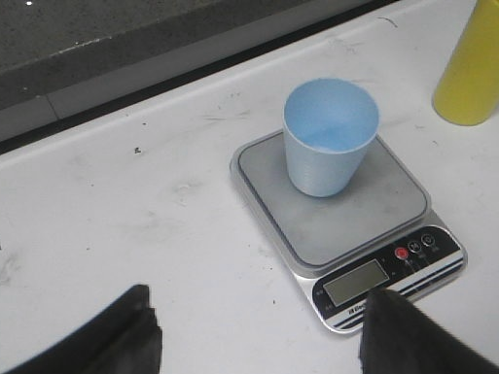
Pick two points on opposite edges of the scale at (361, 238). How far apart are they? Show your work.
Real size ≈ 14.3 cm
Edges: (280, 254), (410, 173)
Size in the image = √((410 − 280)² + (254 − 173)²) = 153 px
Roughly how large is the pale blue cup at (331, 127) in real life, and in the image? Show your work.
Real size ≈ 9.6 cm
Edges: (331, 79), (331, 194)
Size in the image = 194 − 79 = 115 px
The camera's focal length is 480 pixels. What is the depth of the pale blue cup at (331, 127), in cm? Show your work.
Depth = focal length × real size / size in the image = 480 × 9.6 / 115 = 40.1 cm
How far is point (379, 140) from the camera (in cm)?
46.0
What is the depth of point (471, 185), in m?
0.48
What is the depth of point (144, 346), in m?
0.10
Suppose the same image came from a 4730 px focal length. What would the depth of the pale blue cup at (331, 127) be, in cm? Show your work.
Depth = focal length × real size / size in the image = 4730 × 9.6 / 115 = 394.9 cm
